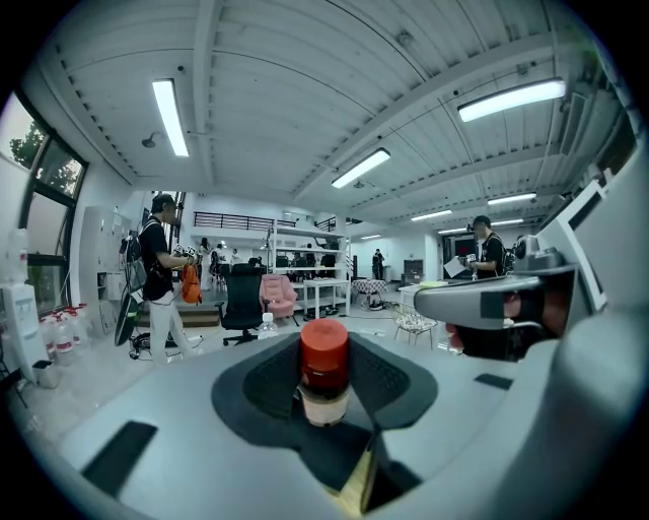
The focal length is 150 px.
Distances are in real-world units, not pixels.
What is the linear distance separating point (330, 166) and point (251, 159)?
4.536 ft

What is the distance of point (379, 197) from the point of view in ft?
12.41

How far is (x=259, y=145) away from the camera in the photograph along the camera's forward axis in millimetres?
1950

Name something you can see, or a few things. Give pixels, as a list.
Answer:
- small bottle (326, 375)

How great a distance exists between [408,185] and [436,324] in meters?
3.12

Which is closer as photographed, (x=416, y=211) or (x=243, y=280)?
(x=243, y=280)

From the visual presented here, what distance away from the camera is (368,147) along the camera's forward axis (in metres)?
2.04

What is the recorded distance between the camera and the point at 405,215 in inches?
203.21

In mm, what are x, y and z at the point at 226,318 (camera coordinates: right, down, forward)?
(-1160, 688, 1568)

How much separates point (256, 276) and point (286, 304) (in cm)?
76.1

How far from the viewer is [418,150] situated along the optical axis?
1.97 metres

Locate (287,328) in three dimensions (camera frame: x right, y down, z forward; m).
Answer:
(-0.638, 1.170, 2.455)

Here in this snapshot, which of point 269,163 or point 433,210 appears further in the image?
point 433,210

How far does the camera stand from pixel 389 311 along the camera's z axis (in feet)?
11.05

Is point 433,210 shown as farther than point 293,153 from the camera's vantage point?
Yes

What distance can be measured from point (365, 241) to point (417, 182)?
134.67 inches

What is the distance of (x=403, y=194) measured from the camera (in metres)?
3.25

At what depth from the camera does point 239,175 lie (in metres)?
2.68
